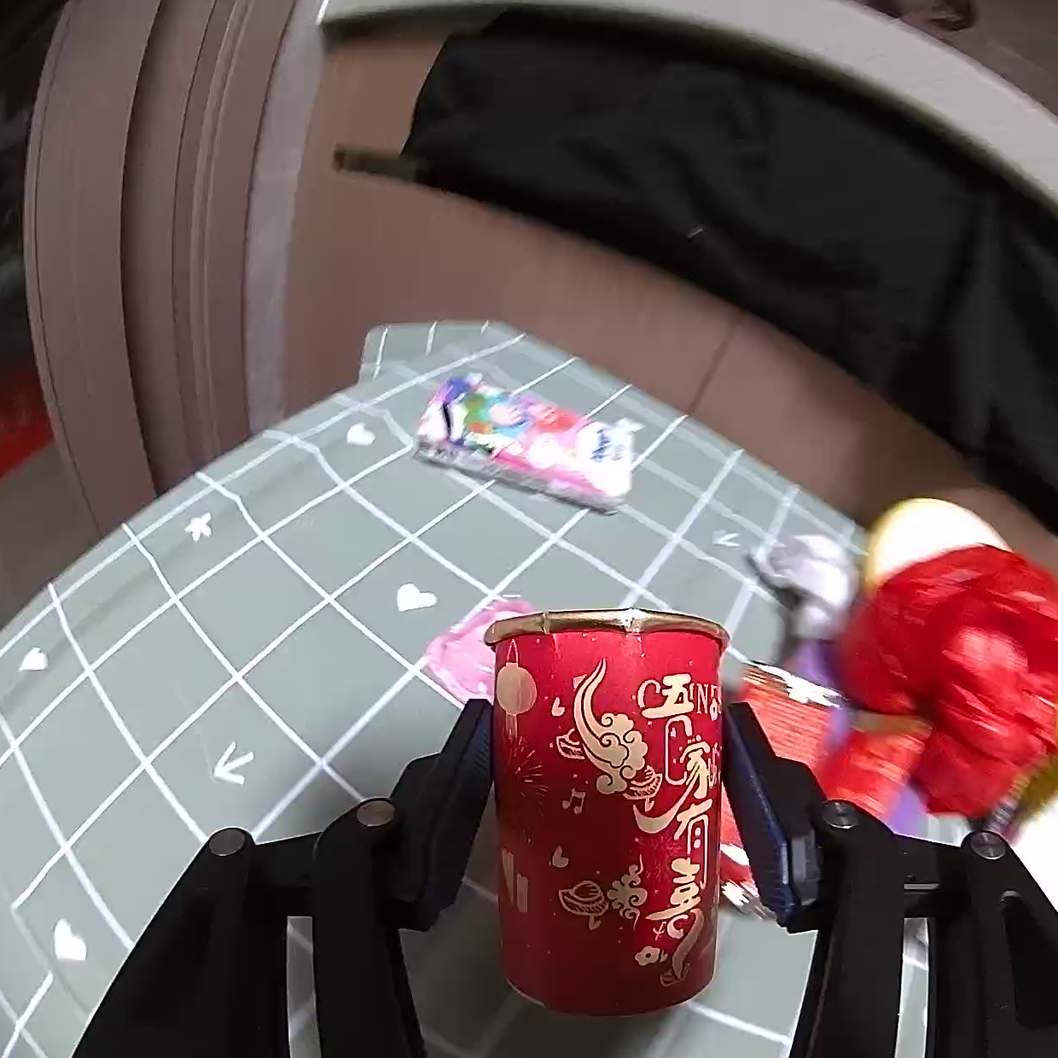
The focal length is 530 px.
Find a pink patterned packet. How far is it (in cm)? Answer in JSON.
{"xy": [528, 441], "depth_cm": 25.3}
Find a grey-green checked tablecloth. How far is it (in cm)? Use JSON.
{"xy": [178, 680], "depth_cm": 13.7}
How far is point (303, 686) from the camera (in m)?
0.16
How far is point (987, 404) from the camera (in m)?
0.23
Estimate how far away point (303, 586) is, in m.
0.18
